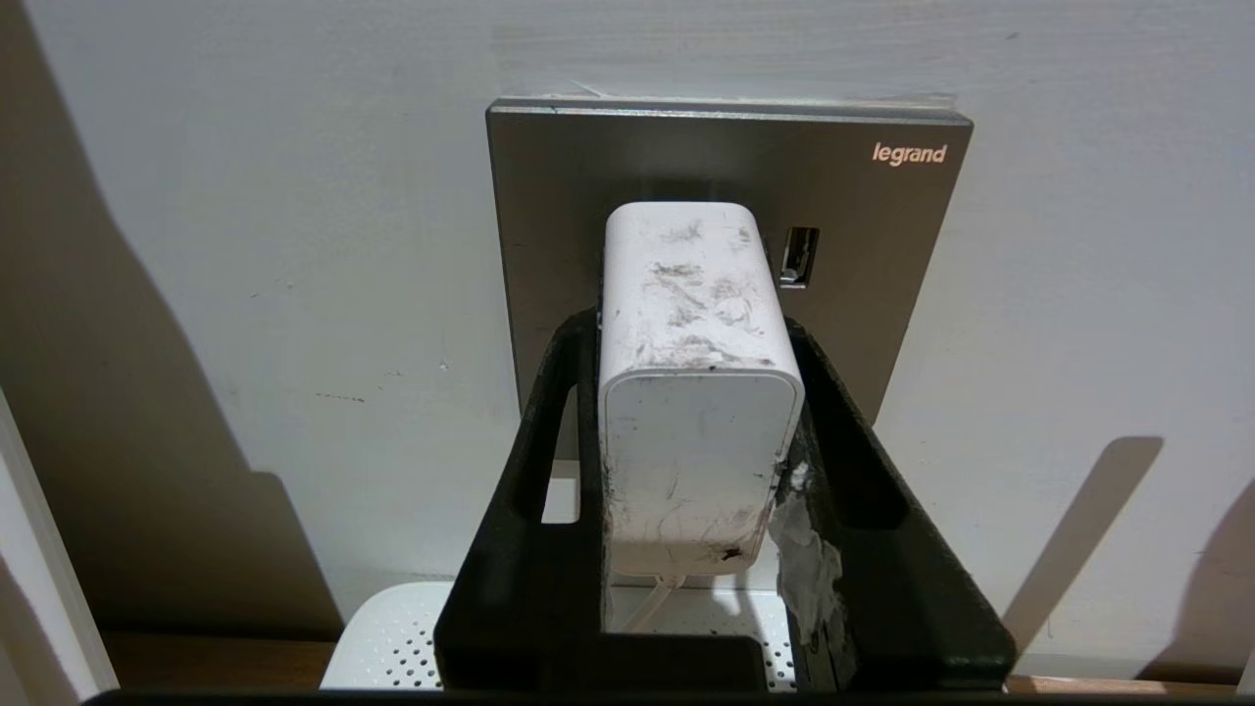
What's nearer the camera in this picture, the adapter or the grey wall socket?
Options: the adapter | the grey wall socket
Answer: the adapter
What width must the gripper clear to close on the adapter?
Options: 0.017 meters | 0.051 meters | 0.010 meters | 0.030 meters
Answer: 0.030 meters
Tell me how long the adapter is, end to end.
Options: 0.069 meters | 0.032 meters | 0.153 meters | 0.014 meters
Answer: 0.069 meters
